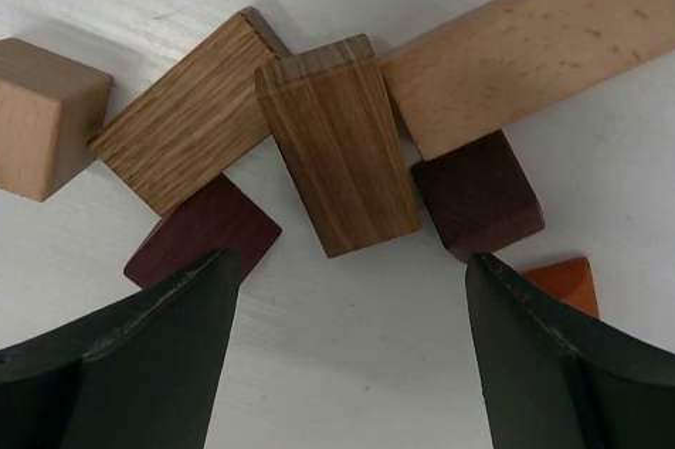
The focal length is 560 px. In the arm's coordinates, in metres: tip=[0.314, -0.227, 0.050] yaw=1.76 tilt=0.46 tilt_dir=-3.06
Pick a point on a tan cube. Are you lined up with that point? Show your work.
Tan cube: at (19, 109)
Spot straight below the gripper: (350, 239)
Error right in the image: about -0.081 m
Error up in the image: about 0.042 m
Image right, in the arm's axes = (cos(yaw), sin(yaw)) = (cos(1.76), sin(1.76)) = (-0.188, 0.982)
Image up, in the arm's axes = (-sin(yaw), cos(yaw)) = (-0.982, -0.188)
Move = error right * image right + error up * image up = -0.081 * (-0.188, 0.982) + 0.042 * (-0.982, -0.188) = (-0.026, -0.087) m
Target = tip + move = (0.314, -0.227) + (-0.026, -0.087) = (0.288, -0.314) m
Distance to move = sqrt((-0.026)^2 + (-0.087)^2) = 0.091 m
Lined up (within 0.02 m)? 0.091 >= 0.02, so no
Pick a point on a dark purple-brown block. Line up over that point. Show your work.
Dark purple-brown block: at (480, 197)
Spot straight below the gripper: (350, 239)
Error right in the image: about 0.038 m
Error up in the image: about 0.011 m
Image right, in the arm's axes = (cos(yaw), sin(yaw)) = (cos(1.76), sin(1.76)) = (-0.188, 0.982)
Image up, in the arm's axes = (-sin(yaw), cos(yaw)) = (-0.982, -0.188)
Move = error right * image right + error up * image up = 0.038 * (-0.188, 0.982) + 0.011 * (-0.982, -0.188) = (-0.018, 0.035) m
Target = tip + move = (0.314, -0.227) + (-0.018, 0.035) = (0.296, -0.192) m
Distance to move = sqrt((-0.018)^2 + 0.035^2) = 0.039 m
Lined up already (within 0.02 m)? 0.039 >= 0.02, so no
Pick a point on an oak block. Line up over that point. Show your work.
Oak block: at (325, 102)
Spot straight below the gripper: (350, 239)
Error right in the image: about -0.006 m
Error up in the image: about 0.044 m
Image right, in the arm's axes = (cos(yaw), sin(yaw)) = (cos(1.76), sin(1.76)) = (-0.188, 0.982)
Image up, in the arm's axes = (-sin(yaw), cos(yaw)) = (-0.982, -0.188)
Move = error right * image right + error up * image up = -0.006 * (-0.188, 0.982) + 0.044 * (-0.982, -0.188) = (-0.042, -0.014) m
Target = tip + move = (0.314, -0.227) + (-0.042, -0.014) = (0.272, -0.241) m
Distance to move = sqrt((-0.042)^2 + (-0.014)^2) = 0.044 m
Lined up already (within 0.02 m)? 0.044 >= 0.02, so no
